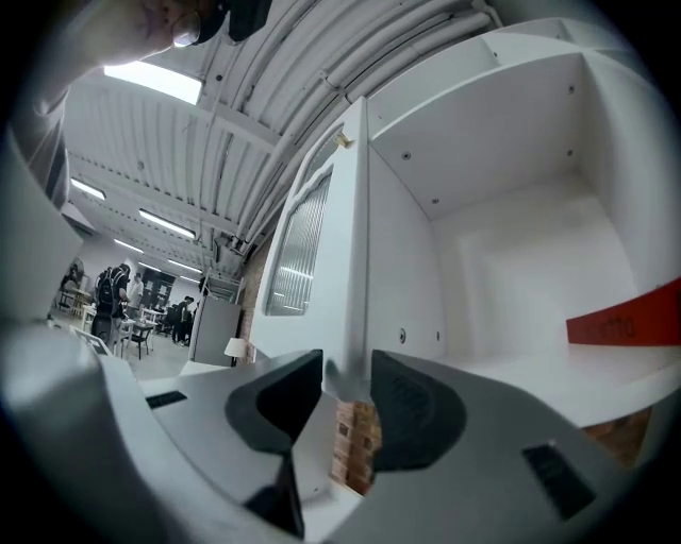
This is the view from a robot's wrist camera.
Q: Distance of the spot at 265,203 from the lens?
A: 1575mm
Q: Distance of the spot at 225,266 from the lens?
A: 3675mm
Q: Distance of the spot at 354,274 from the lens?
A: 129mm
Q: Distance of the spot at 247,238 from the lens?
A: 2230mm
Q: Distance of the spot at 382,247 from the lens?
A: 154mm
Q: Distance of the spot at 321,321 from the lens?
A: 128mm
